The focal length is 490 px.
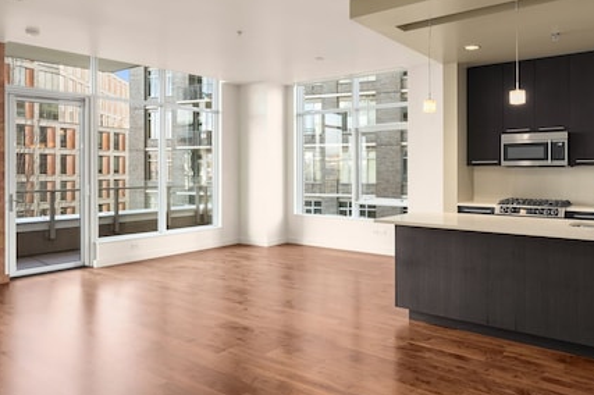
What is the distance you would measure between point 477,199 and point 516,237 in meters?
3.15

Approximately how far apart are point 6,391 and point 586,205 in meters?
5.99

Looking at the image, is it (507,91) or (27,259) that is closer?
(507,91)

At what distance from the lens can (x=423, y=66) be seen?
22.3ft

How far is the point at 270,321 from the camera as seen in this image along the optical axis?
4443 mm

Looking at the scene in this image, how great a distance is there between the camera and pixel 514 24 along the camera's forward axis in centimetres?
432

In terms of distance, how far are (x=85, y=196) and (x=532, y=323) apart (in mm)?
5893

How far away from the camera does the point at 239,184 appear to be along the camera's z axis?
900cm

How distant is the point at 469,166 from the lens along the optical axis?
6.54 m

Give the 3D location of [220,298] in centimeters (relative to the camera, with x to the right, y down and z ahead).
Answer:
(-78, 105, 530)

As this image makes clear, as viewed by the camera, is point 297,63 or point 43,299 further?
point 297,63

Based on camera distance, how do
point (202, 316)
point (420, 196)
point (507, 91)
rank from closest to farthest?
point (202, 316)
point (507, 91)
point (420, 196)

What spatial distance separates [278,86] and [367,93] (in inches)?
68.3

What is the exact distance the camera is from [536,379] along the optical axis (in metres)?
3.08

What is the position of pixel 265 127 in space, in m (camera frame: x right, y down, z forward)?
(-0.54, -1.23, 8.51)

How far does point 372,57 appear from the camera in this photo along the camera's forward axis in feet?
21.0

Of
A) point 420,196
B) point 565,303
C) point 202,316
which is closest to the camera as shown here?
point 565,303

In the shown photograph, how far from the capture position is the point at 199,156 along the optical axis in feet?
28.1

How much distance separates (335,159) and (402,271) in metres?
4.22

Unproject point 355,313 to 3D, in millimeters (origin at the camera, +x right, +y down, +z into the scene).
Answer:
(559, 1082, 4607)

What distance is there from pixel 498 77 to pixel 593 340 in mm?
3748

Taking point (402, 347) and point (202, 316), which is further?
point (202, 316)

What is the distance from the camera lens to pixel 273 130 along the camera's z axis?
8593 mm
